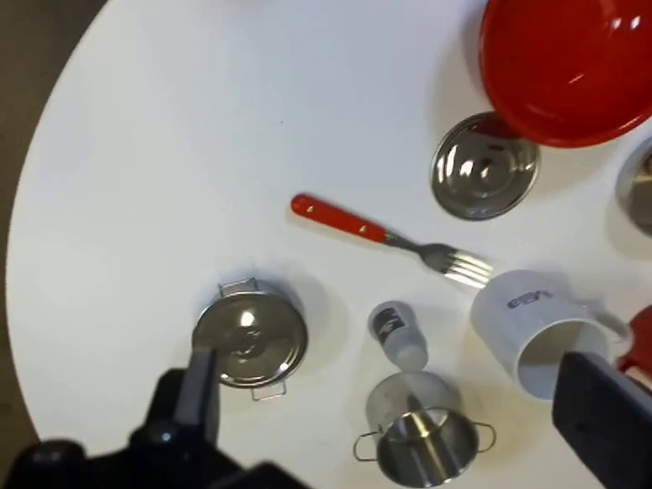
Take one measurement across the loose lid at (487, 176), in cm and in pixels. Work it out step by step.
Real size ≈ 9.0 cm
Endpoints: (441, 140), (520, 201)
Size in the image = √((520 - 441)² + (201 - 140)²) = 100 px
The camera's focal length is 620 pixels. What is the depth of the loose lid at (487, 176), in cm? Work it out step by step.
Distance from the camera = focal length × real size / size in the image = 620 × 9.0 / 100 = 55.8 cm
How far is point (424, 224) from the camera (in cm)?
54.9
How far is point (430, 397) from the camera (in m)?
0.586
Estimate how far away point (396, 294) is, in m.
0.578
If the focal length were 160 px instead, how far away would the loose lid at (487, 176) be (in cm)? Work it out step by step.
Distance from the camera = focal length × real size / size in the image = 160 × 9.0 / 100 = 14.4 cm
